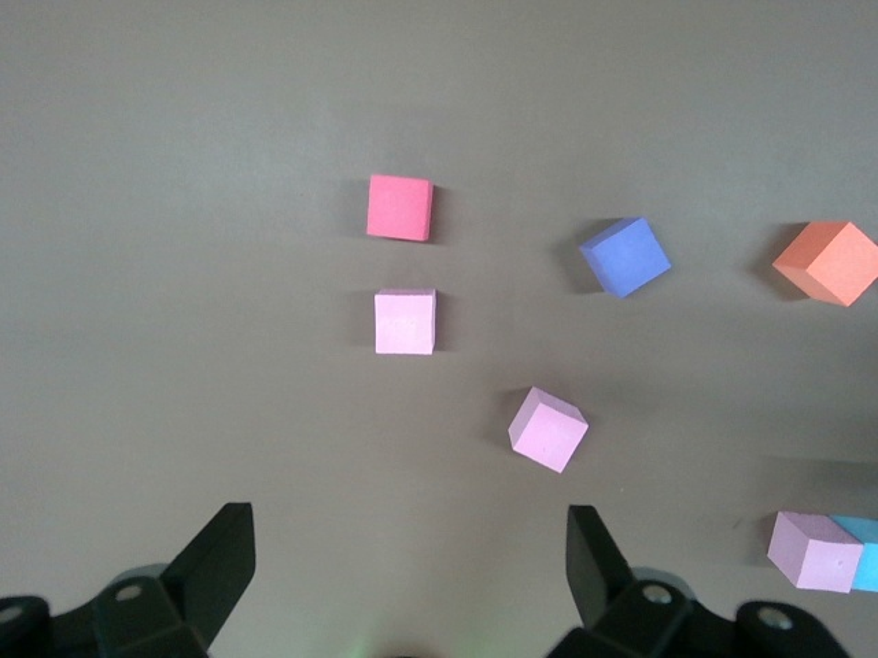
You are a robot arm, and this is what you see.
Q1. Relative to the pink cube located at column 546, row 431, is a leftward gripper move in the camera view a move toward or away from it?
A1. away from

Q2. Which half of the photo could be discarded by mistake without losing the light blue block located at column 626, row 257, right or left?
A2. left

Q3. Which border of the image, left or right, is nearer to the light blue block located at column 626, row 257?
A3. right

